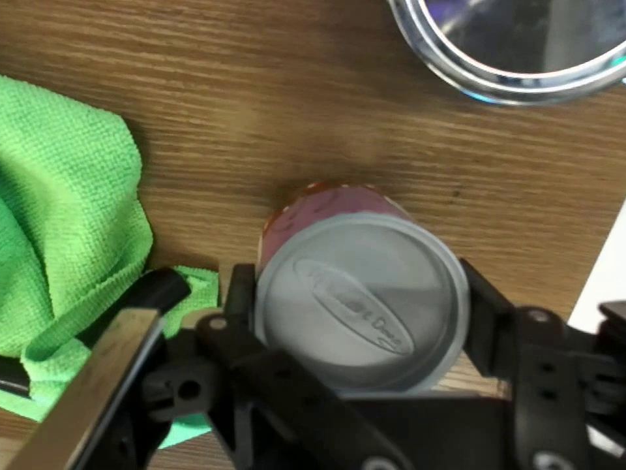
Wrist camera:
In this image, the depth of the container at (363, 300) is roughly 14.6 centimetres.
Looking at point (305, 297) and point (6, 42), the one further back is point (6, 42).
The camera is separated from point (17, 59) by 19.4 centimetres.
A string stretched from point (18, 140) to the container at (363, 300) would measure 14.7 centimetres.
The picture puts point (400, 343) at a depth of 14.9 centimetres.
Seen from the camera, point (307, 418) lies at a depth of 8.0 centimetres.
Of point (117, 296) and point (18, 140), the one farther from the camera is point (117, 296).
